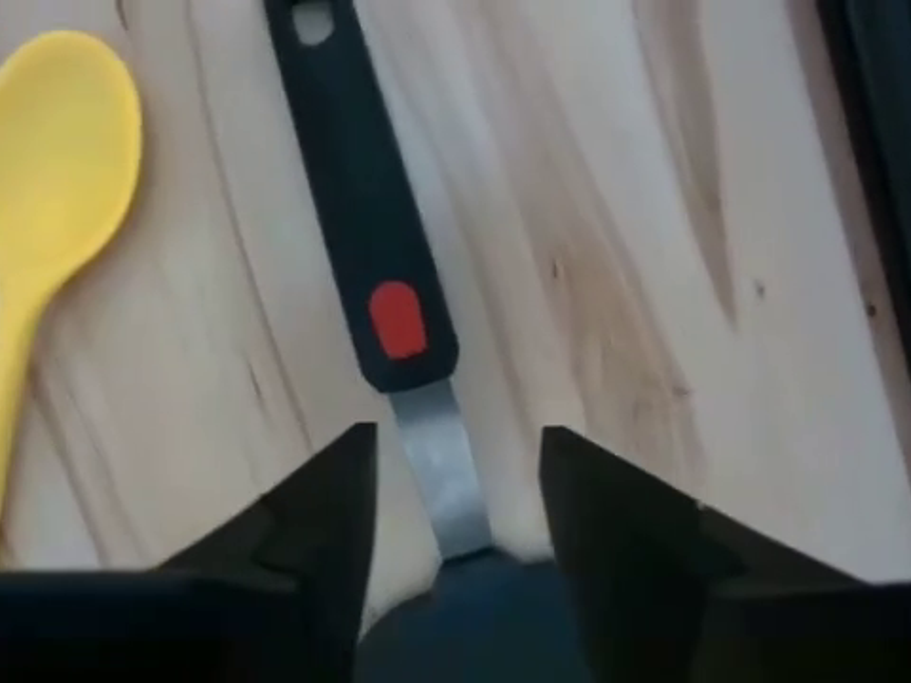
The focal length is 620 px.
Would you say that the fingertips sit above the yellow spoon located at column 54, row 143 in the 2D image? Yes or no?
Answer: No
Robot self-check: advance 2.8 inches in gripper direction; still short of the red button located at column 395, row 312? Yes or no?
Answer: No
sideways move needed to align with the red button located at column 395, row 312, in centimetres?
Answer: Left by 1.3 centimetres
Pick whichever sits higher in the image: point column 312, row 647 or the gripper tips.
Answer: The gripper tips
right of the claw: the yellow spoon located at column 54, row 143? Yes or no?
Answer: No
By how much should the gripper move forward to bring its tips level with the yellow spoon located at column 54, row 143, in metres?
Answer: Around 0.073 metres
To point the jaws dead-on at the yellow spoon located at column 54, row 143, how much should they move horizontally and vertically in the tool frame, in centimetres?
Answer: Left by 10.2 centimetres; up by 4.9 centimetres
